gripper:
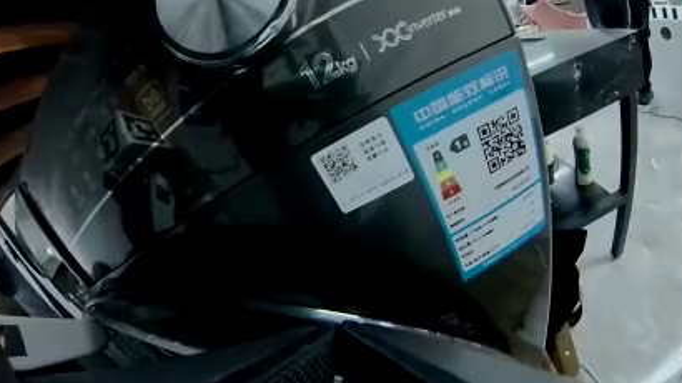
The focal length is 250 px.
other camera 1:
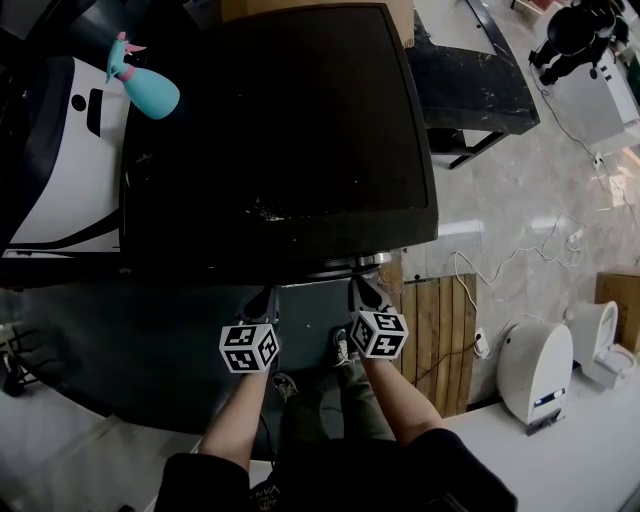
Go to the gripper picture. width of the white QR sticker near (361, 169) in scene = 39 millimeters
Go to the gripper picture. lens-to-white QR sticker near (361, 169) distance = 115 millimeters
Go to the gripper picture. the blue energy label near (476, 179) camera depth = 116 millimeters
